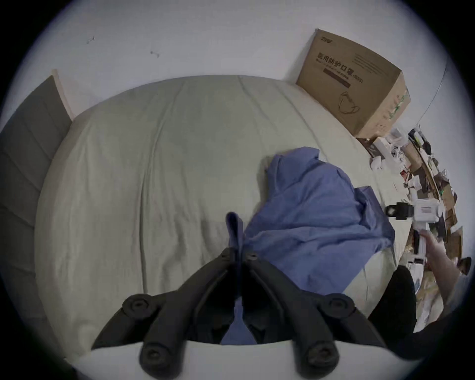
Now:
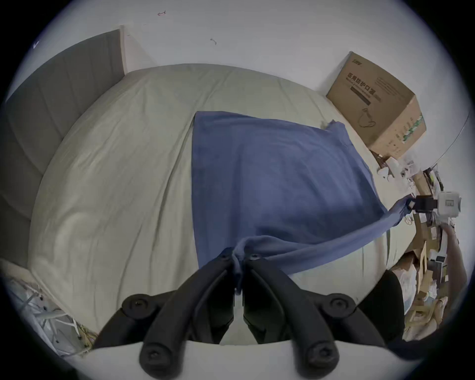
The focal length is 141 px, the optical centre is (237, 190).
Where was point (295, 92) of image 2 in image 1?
[262, 91]
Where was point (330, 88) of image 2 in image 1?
[300, 74]
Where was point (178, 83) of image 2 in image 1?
[121, 125]
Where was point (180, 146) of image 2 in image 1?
[138, 242]
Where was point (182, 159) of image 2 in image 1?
[146, 262]
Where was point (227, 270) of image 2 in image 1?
on the gripper
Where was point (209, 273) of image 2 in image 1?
on the gripper
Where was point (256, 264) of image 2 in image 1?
on the gripper
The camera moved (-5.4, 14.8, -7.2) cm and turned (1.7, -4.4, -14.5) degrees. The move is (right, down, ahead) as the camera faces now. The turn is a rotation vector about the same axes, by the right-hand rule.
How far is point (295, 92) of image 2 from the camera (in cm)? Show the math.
In image 1: (262, 91)
Lens distortion: too large to triangulate
Depth ~ 62.8 cm
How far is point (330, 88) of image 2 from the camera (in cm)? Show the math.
In image 1: (300, 74)
Lens distortion: too large to triangulate
Depth ~ 78.4 cm
